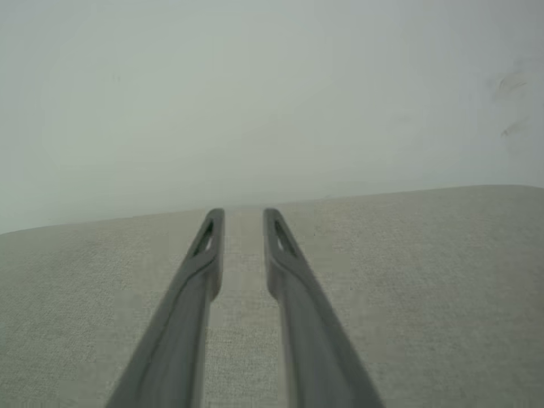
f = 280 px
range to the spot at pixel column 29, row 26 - 48.7 centimetres
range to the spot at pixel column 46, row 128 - 59.4 centimetres
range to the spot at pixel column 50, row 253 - 41.4 centimetres
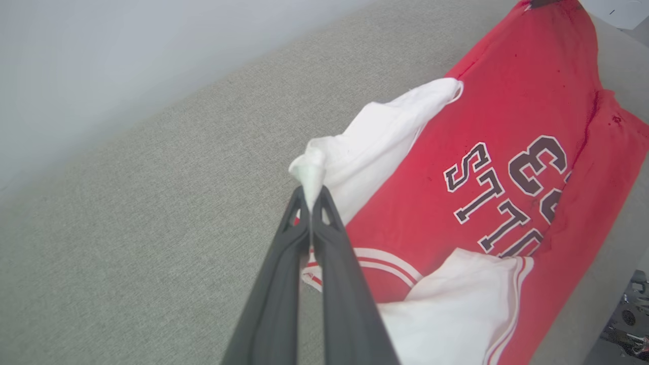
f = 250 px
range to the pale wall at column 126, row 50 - 37.9 centimetres
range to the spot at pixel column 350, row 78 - 33.6 centimetres
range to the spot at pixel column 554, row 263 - 21.7 centimetres
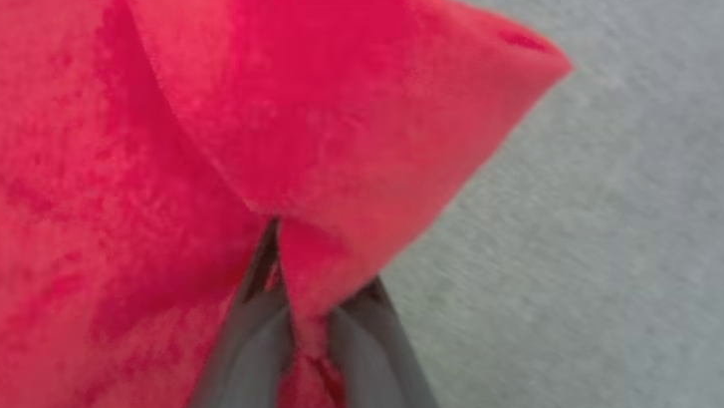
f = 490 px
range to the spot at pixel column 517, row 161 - 16.3 centimetres
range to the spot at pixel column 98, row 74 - 11.4 centimetres
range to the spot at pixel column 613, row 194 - 17.6 centimetres
